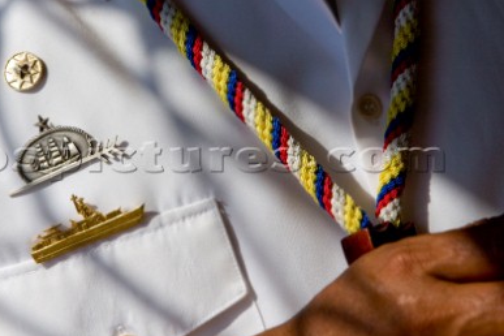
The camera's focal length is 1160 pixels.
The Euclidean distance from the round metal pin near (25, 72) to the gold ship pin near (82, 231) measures 7.3 cm.
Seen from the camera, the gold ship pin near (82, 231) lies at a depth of 50.0 cm.
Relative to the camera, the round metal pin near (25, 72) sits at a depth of 50.4 cm.
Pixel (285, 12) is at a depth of 50.6 cm.
